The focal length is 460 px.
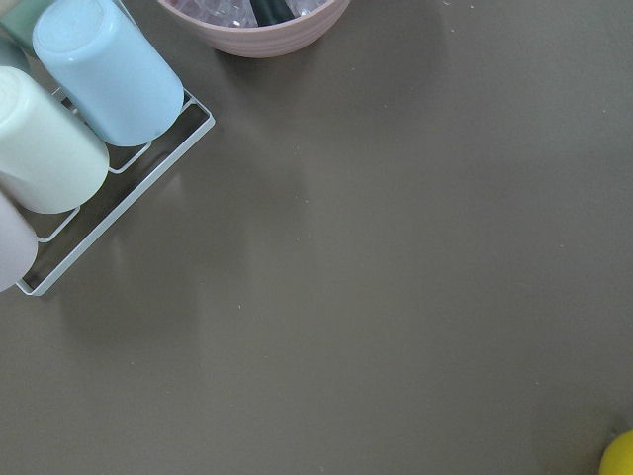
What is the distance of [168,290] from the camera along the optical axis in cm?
40.5

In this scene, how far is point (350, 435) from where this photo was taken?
37.8 centimetres

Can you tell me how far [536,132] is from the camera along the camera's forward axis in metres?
0.423

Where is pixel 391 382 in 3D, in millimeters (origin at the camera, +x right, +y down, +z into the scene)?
(62, 119, 385)

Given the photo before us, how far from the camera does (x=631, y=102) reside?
42.7 cm

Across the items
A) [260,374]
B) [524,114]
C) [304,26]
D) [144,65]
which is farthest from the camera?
[524,114]

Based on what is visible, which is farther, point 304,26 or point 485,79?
point 485,79

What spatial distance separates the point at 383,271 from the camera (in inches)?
15.87

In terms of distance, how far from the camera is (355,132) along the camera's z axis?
42.8 cm

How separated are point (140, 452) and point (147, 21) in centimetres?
40.1

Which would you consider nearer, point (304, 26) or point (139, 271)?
point (304, 26)

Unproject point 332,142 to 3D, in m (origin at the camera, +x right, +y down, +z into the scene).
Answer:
(0.015, -0.091, 0.427)

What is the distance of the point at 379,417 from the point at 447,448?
0.060m

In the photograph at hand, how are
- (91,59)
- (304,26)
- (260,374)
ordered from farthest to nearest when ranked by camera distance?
(260,374), (304,26), (91,59)

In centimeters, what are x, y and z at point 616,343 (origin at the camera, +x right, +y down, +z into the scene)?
(25.3, 8.7, 38.6)

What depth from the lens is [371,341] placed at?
0.392 metres

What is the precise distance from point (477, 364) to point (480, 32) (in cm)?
31.2

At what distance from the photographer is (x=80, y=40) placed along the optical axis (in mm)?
274

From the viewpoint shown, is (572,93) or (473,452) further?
(572,93)

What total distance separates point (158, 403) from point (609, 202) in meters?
0.430

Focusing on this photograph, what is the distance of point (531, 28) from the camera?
444mm

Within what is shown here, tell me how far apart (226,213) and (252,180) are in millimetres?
38

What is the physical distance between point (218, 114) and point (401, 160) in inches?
6.98
